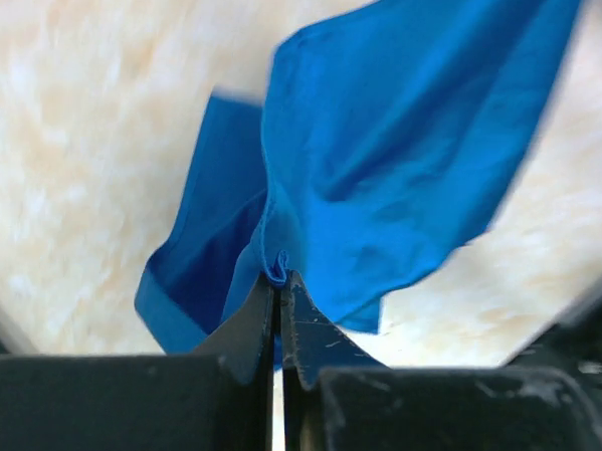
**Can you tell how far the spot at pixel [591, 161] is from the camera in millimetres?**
Roughly 510 millimetres

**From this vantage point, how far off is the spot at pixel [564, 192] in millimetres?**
Roughly 493 millimetres

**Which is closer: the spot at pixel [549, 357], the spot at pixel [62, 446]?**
The spot at pixel [62, 446]

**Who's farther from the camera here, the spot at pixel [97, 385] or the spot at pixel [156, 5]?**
The spot at pixel [156, 5]

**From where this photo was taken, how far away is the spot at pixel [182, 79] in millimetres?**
Roughly 427 millimetres

